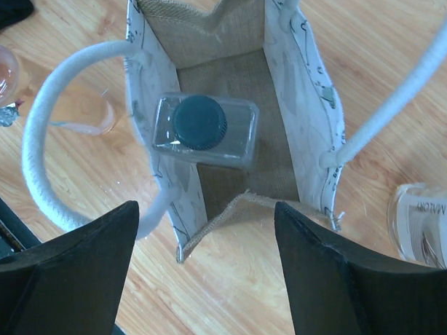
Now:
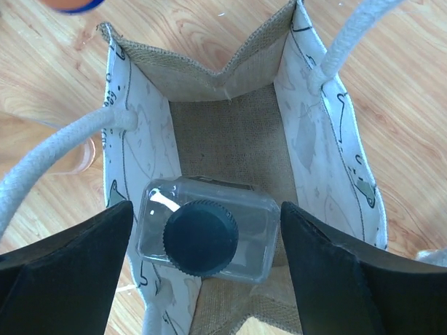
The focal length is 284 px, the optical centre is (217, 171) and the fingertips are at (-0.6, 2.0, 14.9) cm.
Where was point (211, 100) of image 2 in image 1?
[210, 60]
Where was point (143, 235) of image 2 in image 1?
[156, 132]
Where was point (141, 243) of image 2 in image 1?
[155, 138]
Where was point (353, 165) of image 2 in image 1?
[317, 79]
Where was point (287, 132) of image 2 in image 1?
[276, 89]
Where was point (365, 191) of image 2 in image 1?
[327, 96]
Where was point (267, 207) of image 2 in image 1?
[249, 106]
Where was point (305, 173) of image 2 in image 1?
[291, 117]
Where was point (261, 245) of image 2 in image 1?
[246, 132]
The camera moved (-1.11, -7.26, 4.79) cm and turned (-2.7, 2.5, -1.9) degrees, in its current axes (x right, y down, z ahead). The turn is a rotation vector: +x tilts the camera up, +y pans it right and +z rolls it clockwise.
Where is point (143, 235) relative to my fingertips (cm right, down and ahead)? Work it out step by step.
Match in image 1: (156, 132)
Lens distortion: small
Corrected for the turn = (156, 132) rotated by (2.7, -2.5, 1.9) degrees = (144, 116)
Disparity in y = 116 - 235 = -119 px
Pixels from centre = 116 - 171 = -55 px
Depth = (focal length * move down - pixels from centre * move ahead) / disparity = (284 * (-7.26) - (-55) * 4.79) / (-119) = (-2061.84 - (-263.45)) / (-119) = -1798.39 / (-119) = 15.1 cm
Right of the camera = (x - centre x) * depth / focal length = (143 - 217) * 15.1 / 284 = -3.9 cm
Down from the camera = (y - centre y) * depth / focal length = (235 - 171) * 15.1 / 284 = 3.4 cm
From the fingertips = (right, down, depth) - fingertips = (-3.9, 3.4, 15.1) - (-0.6, 2.0, 14.9) = (-3.3, 1.4, 0.2) cm
Would the fingertips close on that exact spot? maybe
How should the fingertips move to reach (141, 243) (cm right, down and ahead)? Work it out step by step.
Match in image 1: (155, 138)
Lens distortion: small
Corrected for the turn = (155, 138) rotated by (2.7, -2.5, 1.9) degrees = (143, 122)
Disparity in y = 122 - 243 = -121 px
Pixels from centre = 122 - 171 = -49 px
Depth = (focal length * move down - pixels from centre * move ahead) / disparity = (284 * (-7.26) - (-49) * 4.79) / (-121) = (-2061.84 - (-234.71)) / (-121) = -1827.13 / (-121) = 15.1 cm
Right of the camera = (x - centre x) * depth / focal length = (141 - 217) * 15.1 / 284 = -4.0 cm
Down from the camera = (y - centre y) * depth / focal length = (243 - 171) * 15.1 / 284 = 3.8 cm
From the fingertips = (right, down, depth) - fingertips = (-4.0, 3.8, 15.1) - (-0.6, 2.0, 14.9) = (-3.4, 1.8, 0.2) cm
Would the fingertips close on that exact spot? maybe
